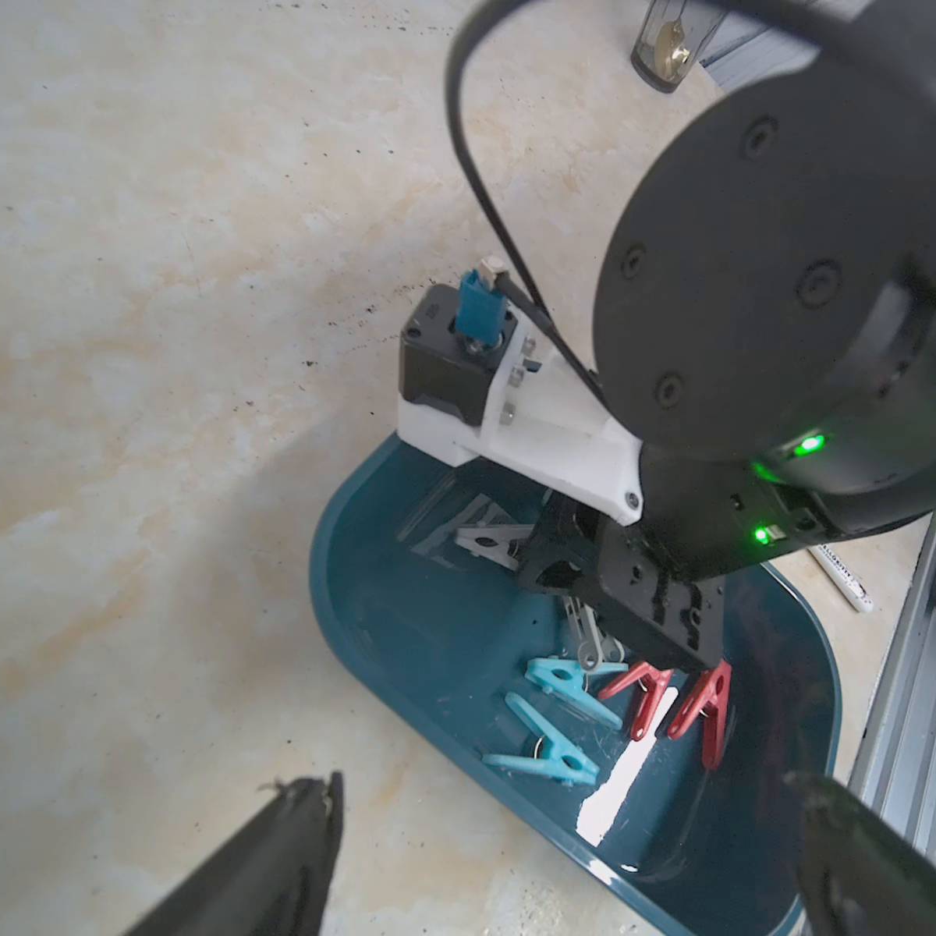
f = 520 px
Tool tip moves 17 cm along its heading. Still short of the light blue clothespin seen at <558, 762> afterwards? (Y/N)
Answer:
N
What's the left-right separation from the fingertips to the light blue clothespin seen at <558, 762>? Use a full sentence.
Answer:
The arm's lateral step to align the jaws with the light blue clothespin seen at <558, 762> is 0.6 cm to the right.
